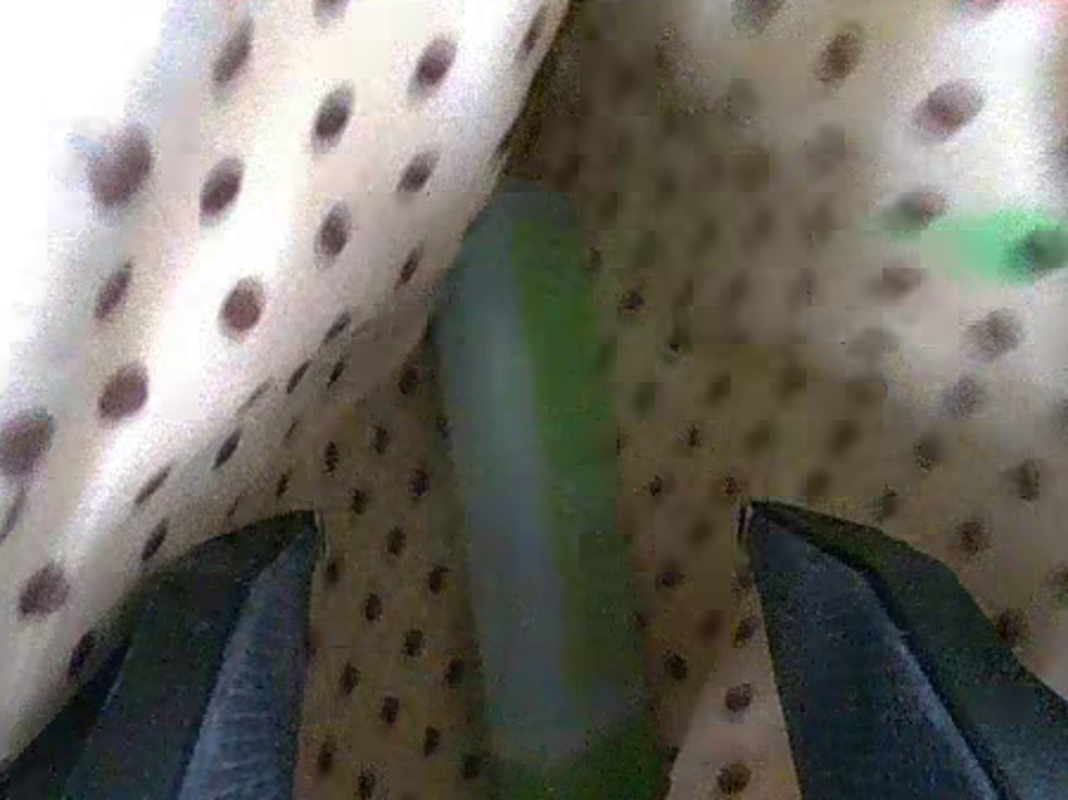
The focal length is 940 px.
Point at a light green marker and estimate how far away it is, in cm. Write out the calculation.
Location: (528, 364)
Opposite edges: (470, 607), (633, 588)
Size in the image = sqrt((633 - 470)^2 + (607 - 588)^2) = 164 px
Physical size ≈ 2.3 cm
Distance from the camera = focal length * physical size / size in the image = 940 * 2.3 / 164 = 13.2 cm
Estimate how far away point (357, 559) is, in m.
0.14
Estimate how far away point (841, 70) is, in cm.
8.8
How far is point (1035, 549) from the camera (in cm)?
9.1
